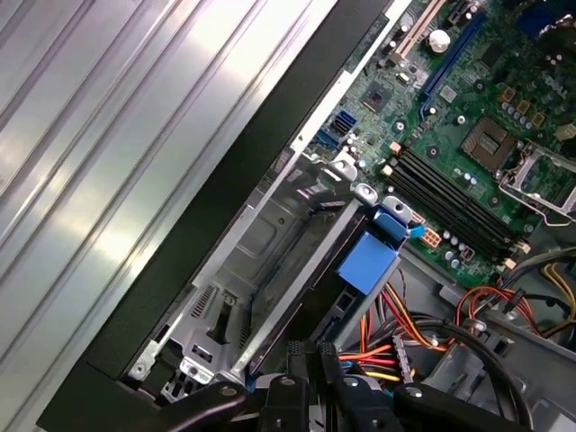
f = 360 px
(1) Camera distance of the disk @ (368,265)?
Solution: 17.8 centimetres.
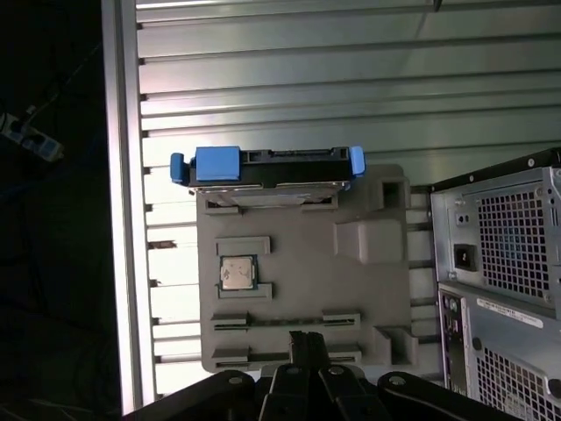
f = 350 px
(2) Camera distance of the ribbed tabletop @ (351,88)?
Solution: 37.5 centimetres.
